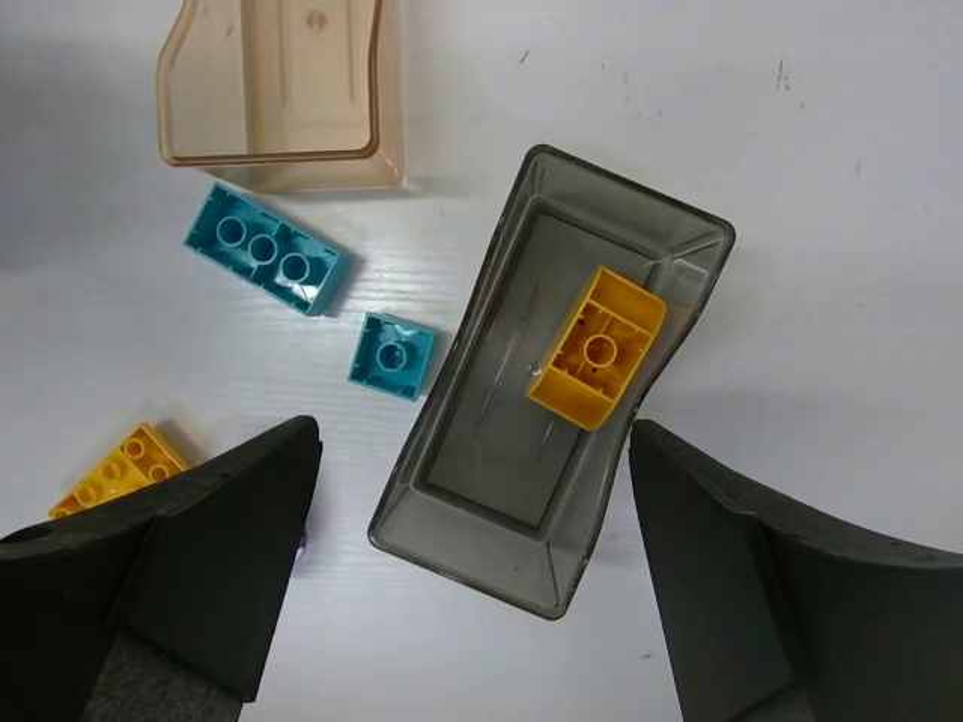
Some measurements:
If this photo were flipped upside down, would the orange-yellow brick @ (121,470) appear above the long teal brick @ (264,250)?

yes

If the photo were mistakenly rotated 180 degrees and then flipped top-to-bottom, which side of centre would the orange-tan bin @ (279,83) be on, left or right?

right

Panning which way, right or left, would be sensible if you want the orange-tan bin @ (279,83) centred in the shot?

left

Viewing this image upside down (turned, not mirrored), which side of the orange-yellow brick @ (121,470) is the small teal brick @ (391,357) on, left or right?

left

